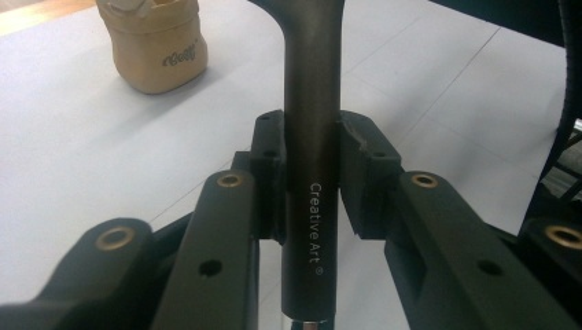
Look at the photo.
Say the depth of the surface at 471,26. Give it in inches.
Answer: Roughly 16.2 inches.
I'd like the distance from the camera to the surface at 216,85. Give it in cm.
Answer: Its depth is about 29.3 centimeters.
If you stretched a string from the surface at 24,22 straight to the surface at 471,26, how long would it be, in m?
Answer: approx 0.581 meters
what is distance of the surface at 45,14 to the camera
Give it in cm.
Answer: The camera is 38.4 centimeters from the surface at 45,14.
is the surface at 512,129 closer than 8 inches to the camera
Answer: no
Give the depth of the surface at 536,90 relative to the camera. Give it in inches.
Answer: Around 13.0 inches.
